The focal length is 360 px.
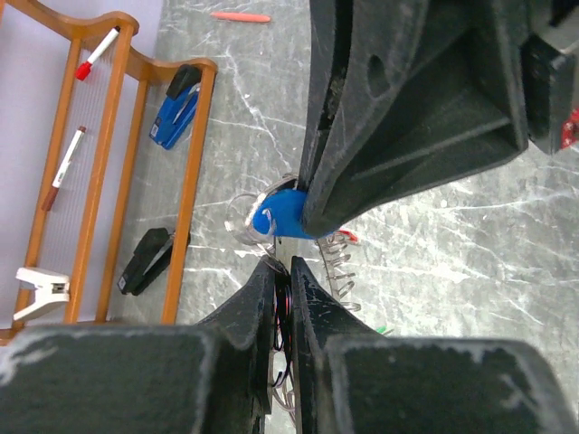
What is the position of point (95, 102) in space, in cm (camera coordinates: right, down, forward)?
(-29.5, -17.8, 53.5)

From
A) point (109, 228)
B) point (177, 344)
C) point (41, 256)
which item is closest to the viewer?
point (177, 344)

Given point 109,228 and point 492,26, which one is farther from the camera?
point 109,228

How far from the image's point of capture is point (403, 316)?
1.399ft

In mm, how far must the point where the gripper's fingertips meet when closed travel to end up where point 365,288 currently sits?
326

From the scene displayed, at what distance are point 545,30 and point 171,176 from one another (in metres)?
0.634

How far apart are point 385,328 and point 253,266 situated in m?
0.210

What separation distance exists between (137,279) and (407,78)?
60.7 centimetres

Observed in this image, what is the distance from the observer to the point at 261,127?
570mm

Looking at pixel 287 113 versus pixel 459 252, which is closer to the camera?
pixel 459 252

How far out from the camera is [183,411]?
31 mm

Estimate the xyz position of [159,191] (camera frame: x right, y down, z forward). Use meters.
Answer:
(-0.239, -0.052, 0.656)

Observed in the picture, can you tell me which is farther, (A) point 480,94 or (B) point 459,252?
(B) point 459,252

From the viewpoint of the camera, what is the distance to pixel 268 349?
8.2cm

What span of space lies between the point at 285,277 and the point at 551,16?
9.9 cm

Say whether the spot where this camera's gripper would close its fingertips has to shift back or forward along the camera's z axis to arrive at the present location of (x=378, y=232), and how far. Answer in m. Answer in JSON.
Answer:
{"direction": "forward", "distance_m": 0.307}

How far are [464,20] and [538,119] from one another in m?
0.042

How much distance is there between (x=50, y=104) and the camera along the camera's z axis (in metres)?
0.569

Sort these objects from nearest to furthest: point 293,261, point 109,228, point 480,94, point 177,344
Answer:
point 177,344 < point 480,94 < point 293,261 < point 109,228

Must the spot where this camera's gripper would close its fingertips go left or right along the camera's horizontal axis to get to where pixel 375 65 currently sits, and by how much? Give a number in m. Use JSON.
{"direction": "right", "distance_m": 0.018}

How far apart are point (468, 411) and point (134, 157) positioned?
29.66 inches

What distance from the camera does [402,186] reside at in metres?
0.128

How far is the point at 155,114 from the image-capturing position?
68.7 centimetres

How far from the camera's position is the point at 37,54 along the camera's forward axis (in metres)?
0.549

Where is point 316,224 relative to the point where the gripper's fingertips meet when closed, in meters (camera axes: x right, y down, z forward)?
(0.009, -0.017, -0.013)

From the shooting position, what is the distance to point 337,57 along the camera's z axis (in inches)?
3.70

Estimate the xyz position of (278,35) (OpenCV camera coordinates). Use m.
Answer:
(-0.017, -0.305, 0.584)
